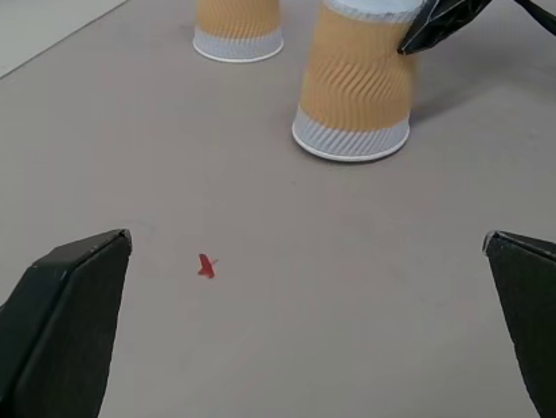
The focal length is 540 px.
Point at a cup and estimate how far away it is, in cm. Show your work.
Pixel: (357, 89)
Edge pixels: (308, 64), (413, 76)
Apparent span = √((413 - 308)² + (76 - 64)²) = 106 px
True span ≈ 5.8 cm
Depth = focal length · true span / apparent span = 540 · 5.8 / 106 = 29.5 cm
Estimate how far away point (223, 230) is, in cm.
26.6
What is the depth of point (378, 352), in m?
0.21
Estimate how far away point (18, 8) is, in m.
0.47
